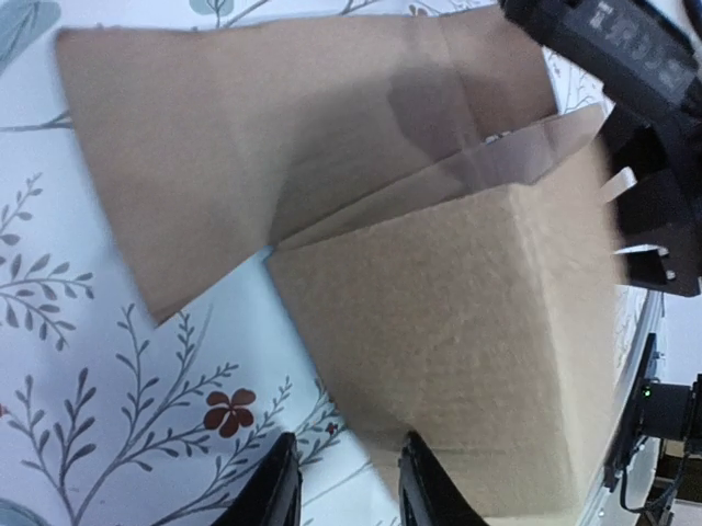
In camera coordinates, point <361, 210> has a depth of 0.113 m.
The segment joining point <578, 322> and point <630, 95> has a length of 0.055 m.
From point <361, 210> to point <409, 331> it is 0.047 m.
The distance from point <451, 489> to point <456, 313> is 0.037 m.
